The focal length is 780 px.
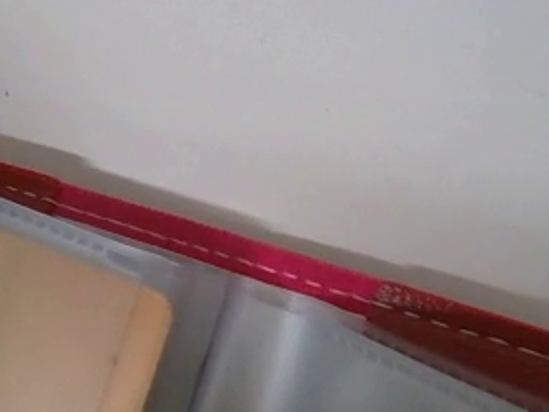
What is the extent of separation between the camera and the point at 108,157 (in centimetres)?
10.3

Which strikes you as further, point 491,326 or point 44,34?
point 44,34

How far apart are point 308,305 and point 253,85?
0.094ft

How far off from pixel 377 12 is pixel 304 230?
0.027 metres

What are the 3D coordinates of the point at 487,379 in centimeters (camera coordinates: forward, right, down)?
(8.4, 2.2, 1.8)

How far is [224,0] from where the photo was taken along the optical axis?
101 millimetres

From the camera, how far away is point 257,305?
0.091m

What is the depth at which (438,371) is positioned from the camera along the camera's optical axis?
0.278 feet

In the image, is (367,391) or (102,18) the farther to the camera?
(102,18)

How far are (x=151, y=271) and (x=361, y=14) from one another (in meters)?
0.039

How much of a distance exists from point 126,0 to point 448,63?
4.2 cm

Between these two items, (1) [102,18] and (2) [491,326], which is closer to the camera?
(2) [491,326]

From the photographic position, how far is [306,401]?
8.6 centimetres

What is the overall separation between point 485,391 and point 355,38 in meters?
0.043

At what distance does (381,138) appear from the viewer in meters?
0.094

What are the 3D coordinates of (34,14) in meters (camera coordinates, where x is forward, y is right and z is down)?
(0.109, -0.034, -0.027)

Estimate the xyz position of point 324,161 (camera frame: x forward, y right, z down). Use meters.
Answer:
(0.095, 0.006, -0.005)

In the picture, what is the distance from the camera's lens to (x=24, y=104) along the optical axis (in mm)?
108

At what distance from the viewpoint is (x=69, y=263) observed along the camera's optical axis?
0.303ft

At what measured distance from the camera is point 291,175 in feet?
0.316
